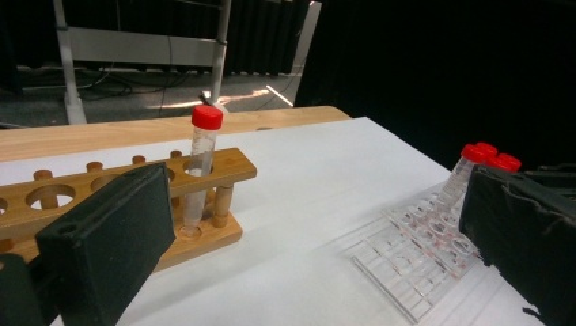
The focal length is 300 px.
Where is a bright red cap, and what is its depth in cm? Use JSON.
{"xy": [207, 114], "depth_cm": 19.9}
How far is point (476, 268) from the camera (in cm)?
34.1
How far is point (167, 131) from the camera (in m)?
0.443
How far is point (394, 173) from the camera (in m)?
0.478
